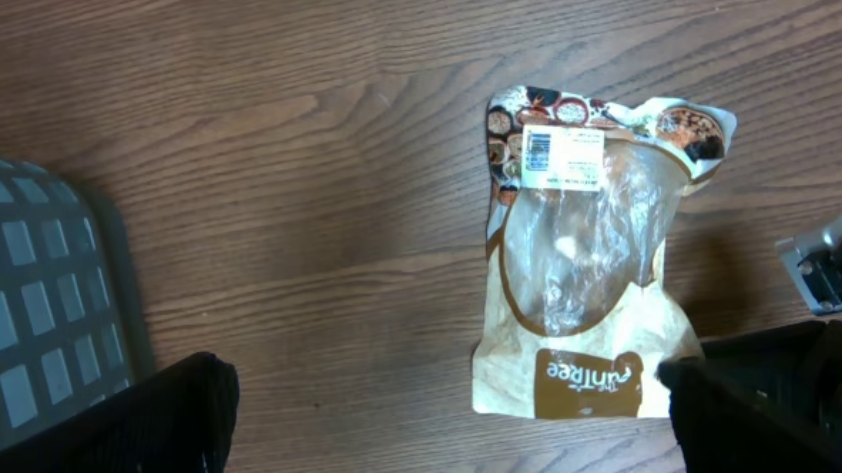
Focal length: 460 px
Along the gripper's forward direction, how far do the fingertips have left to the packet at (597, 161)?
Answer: approx. 19.3cm
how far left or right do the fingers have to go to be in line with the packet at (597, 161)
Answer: right: 9.0cm
